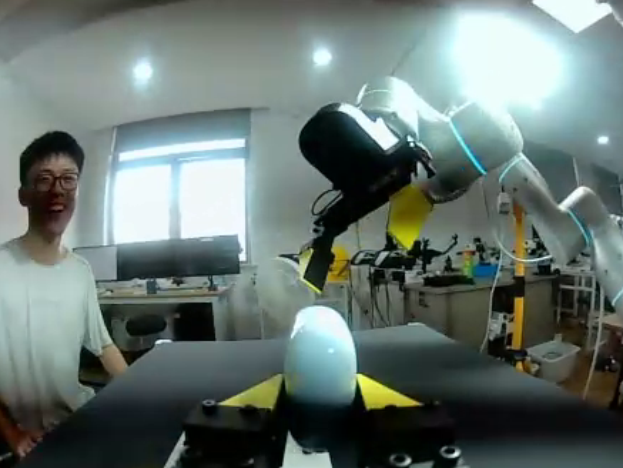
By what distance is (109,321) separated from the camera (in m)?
2.189

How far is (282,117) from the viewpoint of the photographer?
9.482ft

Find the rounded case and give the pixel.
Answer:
(320, 357)

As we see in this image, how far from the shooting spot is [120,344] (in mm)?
2193

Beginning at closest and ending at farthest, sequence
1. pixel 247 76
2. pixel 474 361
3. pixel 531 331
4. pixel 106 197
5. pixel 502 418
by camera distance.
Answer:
pixel 502 418 → pixel 474 361 → pixel 531 331 → pixel 247 76 → pixel 106 197

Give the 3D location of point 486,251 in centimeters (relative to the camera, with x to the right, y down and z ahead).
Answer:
(152.6, 12.4, 229.8)

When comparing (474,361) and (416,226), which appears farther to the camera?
(474,361)

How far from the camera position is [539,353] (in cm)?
130.3

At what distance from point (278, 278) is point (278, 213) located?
4.881ft

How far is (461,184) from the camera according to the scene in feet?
1.298

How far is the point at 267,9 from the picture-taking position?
1.651 metres

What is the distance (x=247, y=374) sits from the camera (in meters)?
0.459

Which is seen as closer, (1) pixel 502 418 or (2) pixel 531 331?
(1) pixel 502 418

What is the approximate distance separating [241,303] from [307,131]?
7.969 feet

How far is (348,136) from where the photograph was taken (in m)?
0.260

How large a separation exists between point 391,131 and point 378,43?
2282mm

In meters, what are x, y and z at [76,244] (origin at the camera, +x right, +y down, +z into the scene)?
(-2.525, 0.038, 2.495)

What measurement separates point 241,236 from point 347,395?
2806 millimetres
